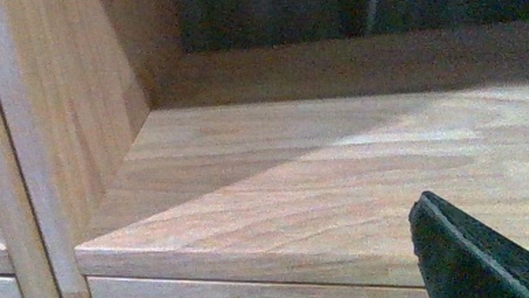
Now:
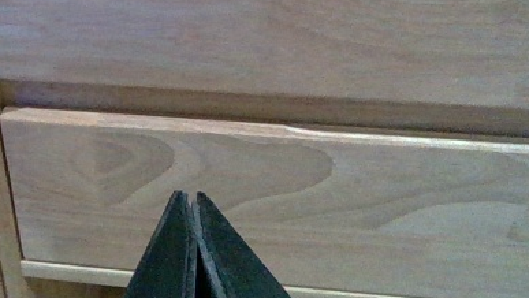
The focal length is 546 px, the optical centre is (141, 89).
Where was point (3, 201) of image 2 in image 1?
out of view
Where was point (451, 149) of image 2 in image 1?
out of view
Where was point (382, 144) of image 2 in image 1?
out of view
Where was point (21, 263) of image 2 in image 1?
out of view
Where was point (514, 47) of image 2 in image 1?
out of view
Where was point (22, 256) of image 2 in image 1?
out of view
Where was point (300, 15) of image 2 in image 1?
out of view
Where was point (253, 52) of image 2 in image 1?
out of view
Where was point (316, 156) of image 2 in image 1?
out of view
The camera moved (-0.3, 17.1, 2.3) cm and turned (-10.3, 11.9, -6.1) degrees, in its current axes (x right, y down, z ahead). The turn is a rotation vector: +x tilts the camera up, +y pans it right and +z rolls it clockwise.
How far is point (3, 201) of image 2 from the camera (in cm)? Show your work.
In image 1: out of view, so can't triangulate
Depth: about 41.6 cm
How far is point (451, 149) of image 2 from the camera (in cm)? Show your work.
In image 1: out of view, so can't triangulate
Depth: about 34.5 cm
